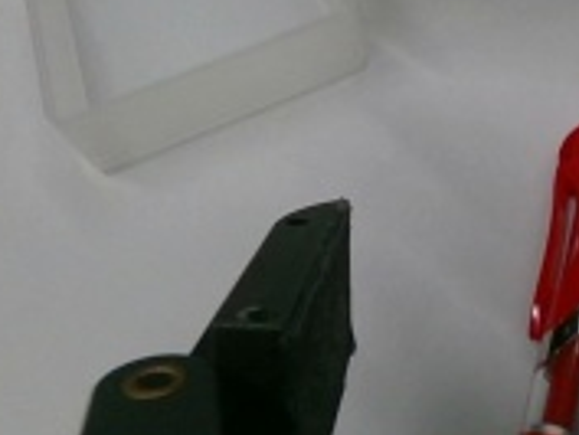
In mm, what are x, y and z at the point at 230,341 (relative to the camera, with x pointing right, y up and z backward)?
(-5, -12, -71)

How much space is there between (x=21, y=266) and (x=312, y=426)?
110 millimetres

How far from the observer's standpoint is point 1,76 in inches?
8.16

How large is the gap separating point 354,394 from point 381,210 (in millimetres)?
40

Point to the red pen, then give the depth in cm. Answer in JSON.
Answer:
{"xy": [577, 351], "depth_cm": 11.6}

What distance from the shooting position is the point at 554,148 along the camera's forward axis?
147 millimetres

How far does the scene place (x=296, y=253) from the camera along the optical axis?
8.6 cm

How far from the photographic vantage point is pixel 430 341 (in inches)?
5.25

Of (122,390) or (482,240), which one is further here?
(482,240)

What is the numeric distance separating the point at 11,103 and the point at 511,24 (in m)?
0.130

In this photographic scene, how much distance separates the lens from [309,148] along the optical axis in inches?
6.53

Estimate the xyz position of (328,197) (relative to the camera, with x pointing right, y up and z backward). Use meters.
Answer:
(0.009, 0.004, -0.157)

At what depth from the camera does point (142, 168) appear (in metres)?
0.176

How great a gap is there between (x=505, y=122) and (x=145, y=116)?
8.0cm

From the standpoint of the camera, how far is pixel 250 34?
19.1 cm

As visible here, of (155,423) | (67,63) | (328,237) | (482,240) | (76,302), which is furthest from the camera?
(67,63)

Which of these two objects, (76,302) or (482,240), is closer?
(482,240)

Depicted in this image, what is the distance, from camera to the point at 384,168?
15.7cm
